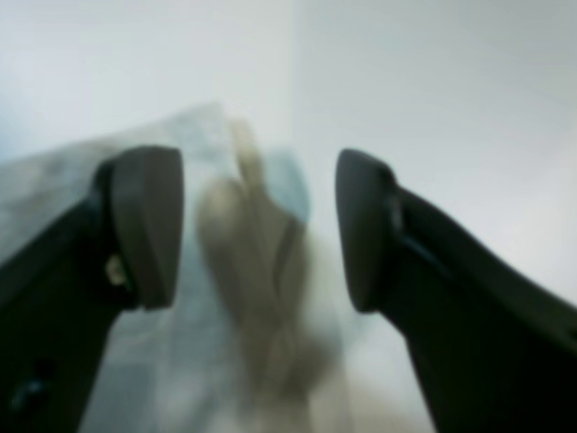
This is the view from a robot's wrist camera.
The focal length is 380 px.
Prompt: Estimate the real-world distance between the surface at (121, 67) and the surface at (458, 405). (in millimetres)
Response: 144 mm

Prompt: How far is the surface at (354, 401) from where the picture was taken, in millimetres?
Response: 140 mm

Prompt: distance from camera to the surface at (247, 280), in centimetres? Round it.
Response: 14 cm

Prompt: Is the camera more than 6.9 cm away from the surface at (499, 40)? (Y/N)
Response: Y

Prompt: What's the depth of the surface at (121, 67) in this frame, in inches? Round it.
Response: 5 in

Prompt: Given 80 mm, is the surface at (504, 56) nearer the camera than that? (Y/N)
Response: N

